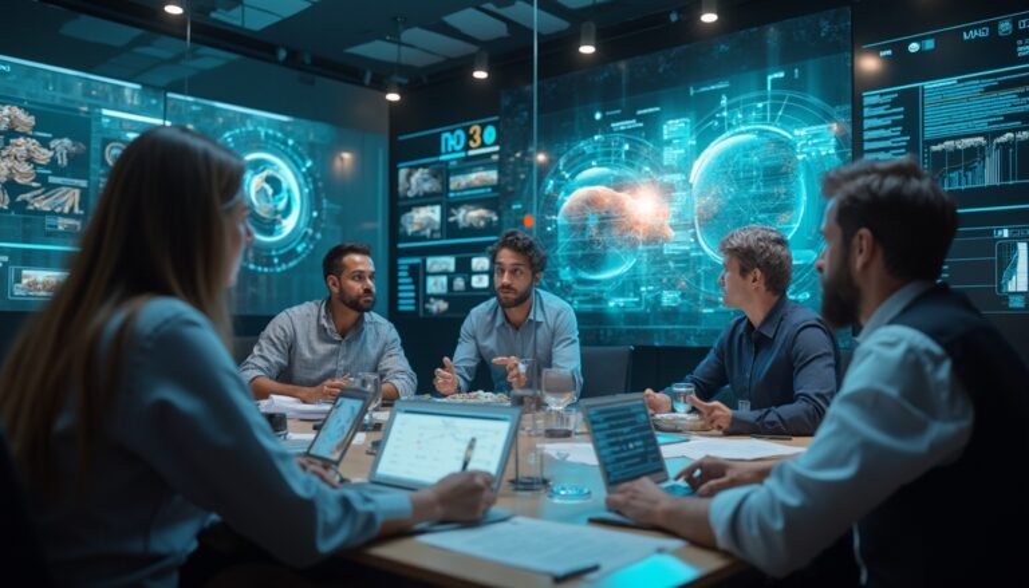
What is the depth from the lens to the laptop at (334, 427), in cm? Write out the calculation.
Opposite edges: (363, 388), (322, 464)
Real size across the view ≈ 20.3 cm
Size in pixels = √((363 - 322)² + (464 - 388)²) = 86 px
Focal length ≈ 780 px
Depth = focal length × real size / size in pixels = 780 × 20.3 / 86 = 184.1 cm
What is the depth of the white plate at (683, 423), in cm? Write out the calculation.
Opposite edges: (651, 421), (705, 423)
Real size across the view ≈ 17.1 cm
Size in pixels = √((705 - 651)² + (423 - 421)²) = 54 px
Depth = focal length × real size / size in pixels = 780 × 17.1 / 54 = 247.0 cm
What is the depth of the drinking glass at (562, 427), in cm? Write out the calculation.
Opposite edges: (559, 368), (570, 502)
Real size across the view ≈ 37.4 cm
Size in pixels = √((570 - 559)² + (502 - 368)²) = 134 px
Depth = focal length × real size / size in pixels = 780 × 37.4 / 134 = 217.7 cm
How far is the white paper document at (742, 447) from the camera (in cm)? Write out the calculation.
Opposite edges: (661, 447), (805, 447)
Real size across the view ≈ 39.1 cm
Size in pixels = 805 - 661 = 144 px
Depth = focal length × real size / size in pixels = 780 × 39.1 / 144 = 211.8 cm
